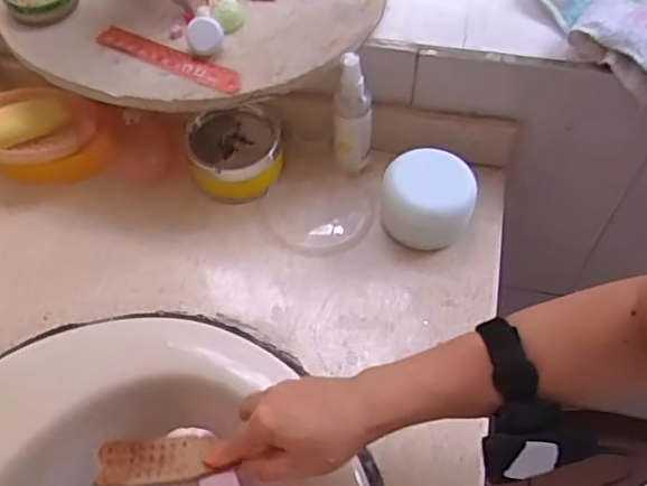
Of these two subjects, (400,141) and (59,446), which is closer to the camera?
(59,446)

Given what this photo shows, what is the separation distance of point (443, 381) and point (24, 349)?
15.39 inches

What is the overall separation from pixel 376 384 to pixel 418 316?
6.82 inches

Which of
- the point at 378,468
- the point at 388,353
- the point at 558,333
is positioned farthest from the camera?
the point at 388,353

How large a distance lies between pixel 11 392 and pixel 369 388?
328 mm

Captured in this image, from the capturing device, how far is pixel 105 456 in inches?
19.52

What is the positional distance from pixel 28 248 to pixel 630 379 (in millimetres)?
561

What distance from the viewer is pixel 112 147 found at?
2.187 ft

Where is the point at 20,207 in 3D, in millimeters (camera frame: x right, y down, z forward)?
(-321, -37, 682)

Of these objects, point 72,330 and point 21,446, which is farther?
point 72,330

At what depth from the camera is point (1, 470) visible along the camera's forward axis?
533 mm

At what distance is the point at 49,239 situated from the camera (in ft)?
2.171

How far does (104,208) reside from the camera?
0.670 metres

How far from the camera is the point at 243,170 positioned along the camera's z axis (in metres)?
0.656

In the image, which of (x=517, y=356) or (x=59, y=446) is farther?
(x=59, y=446)

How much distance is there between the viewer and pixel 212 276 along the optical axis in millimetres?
633

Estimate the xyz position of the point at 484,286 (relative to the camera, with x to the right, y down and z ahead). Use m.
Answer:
(0.155, 0.042, 0.622)

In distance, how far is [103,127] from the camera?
0.665 metres

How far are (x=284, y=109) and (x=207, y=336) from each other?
258 mm

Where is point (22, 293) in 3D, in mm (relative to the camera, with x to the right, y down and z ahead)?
(-293, 50, 629)

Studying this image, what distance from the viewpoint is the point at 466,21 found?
66.3 centimetres

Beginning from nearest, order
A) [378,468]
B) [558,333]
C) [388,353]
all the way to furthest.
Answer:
[558,333]
[378,468]
[388,353]

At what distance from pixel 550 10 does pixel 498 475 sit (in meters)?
0.464
